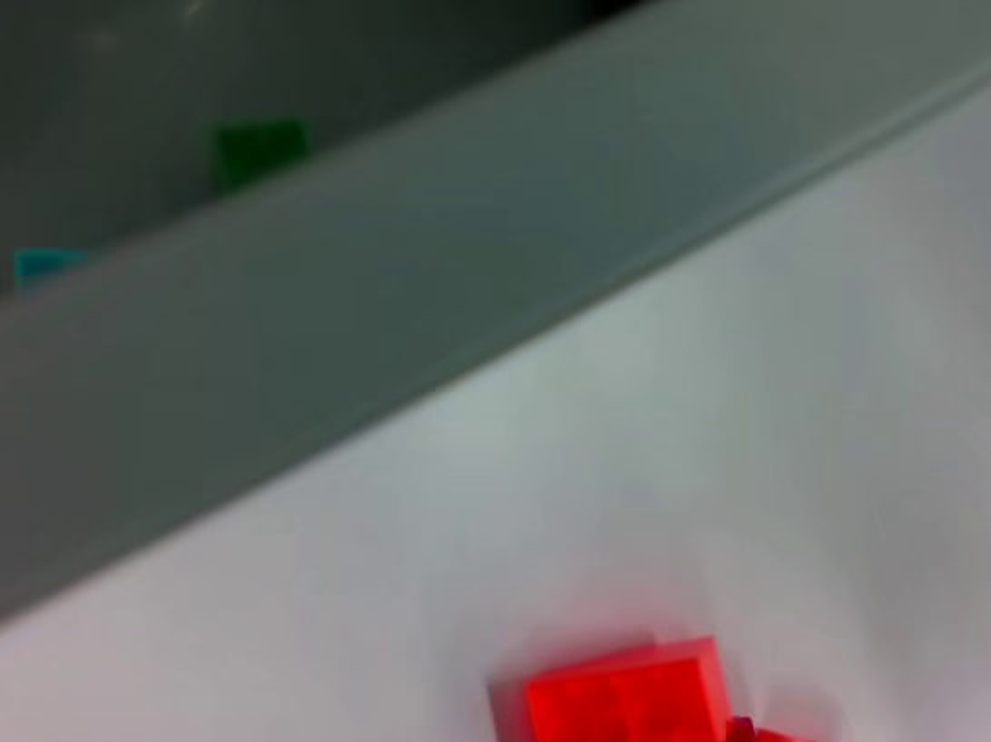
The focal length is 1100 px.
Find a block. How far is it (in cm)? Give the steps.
Pixel: (652, 702)
Opposite edges: (533, 724), (726, 692)
Span in the image = √((726 − 533)² + (724 − 692)²) = 196 px
Physical span ≈ 3.6 cm
Distance from the camera = focal length × physical span / span in the image = 1100 × 3.6 / 196 = 20.2 cm
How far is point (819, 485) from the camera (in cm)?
22.4
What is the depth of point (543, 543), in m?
0.208
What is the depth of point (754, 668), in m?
0.215
